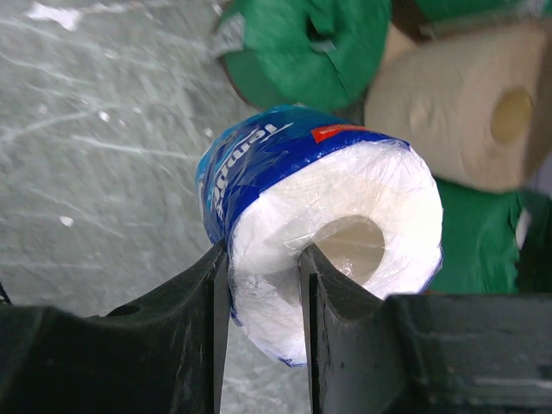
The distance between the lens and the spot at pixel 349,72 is 0.25 m.
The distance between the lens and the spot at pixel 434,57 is 0.25 m.
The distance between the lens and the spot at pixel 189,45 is 0.31 m.
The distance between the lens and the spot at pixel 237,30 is 0.23 m.
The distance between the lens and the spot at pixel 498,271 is 0.25 m.
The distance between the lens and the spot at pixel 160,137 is 0.33 m.
